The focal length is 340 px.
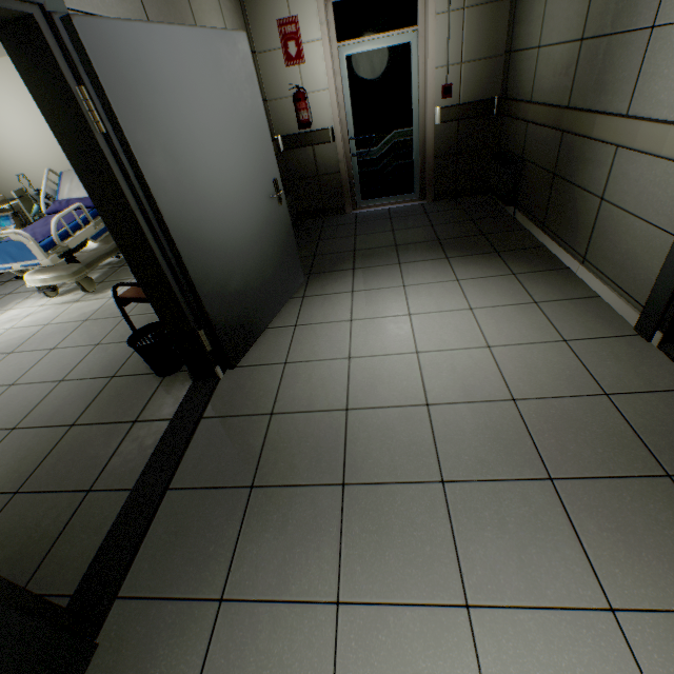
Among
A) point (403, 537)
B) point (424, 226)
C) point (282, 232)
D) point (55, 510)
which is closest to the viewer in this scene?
point (403, 537)

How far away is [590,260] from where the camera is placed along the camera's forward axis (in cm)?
278

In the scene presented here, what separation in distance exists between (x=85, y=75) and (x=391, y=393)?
2.26 meters

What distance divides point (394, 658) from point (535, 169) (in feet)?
13.8

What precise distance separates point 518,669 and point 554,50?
4354 millimetres

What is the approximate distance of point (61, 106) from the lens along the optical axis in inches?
60.9

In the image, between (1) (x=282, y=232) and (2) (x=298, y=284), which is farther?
(2) (x=298, y=284)

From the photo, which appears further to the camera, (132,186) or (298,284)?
(298,284)

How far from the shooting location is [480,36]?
3.99 m

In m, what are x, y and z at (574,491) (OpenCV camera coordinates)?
(1.09, 0.71, 1.55)

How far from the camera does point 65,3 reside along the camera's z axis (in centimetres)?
152

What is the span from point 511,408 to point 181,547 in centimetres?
190

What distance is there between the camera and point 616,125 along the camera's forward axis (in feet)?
7.50

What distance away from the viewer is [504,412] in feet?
6.39

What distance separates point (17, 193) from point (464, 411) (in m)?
6.50

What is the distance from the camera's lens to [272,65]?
4277 mm

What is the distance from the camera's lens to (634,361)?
6.86 ft

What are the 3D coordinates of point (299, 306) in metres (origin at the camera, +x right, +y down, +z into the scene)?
(-0.36, -0.29, 3.26)

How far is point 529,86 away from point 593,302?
254cm

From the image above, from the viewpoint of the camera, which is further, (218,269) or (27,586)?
(218,269)

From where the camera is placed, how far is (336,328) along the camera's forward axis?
2883 millimetres

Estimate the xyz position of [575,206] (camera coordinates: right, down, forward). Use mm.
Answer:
(2061, -1124, 2912)

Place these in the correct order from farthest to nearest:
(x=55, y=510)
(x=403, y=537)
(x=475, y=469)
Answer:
1. (x=55, y=510)
2. (x=475, y=469)
3. (x=403, y=537)
